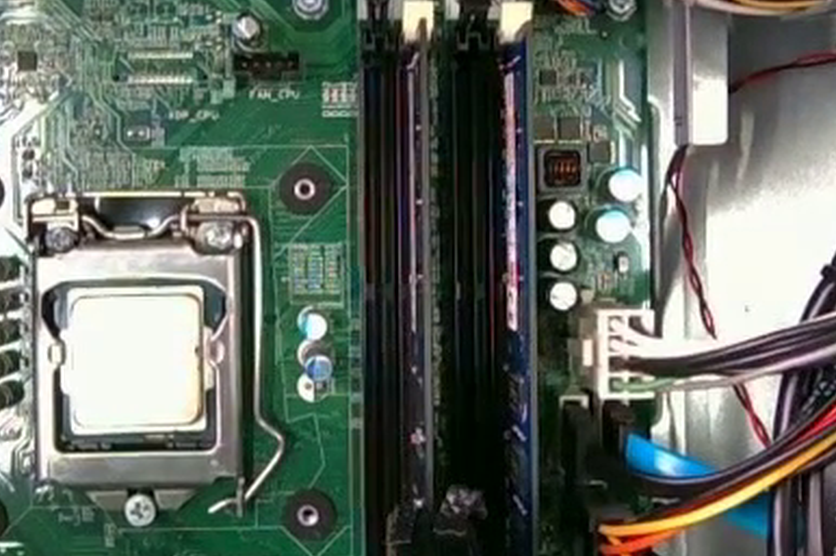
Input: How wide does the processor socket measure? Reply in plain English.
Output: roughly 4.9 centimetres
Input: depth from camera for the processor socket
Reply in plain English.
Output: That's 19.1 centimetres.
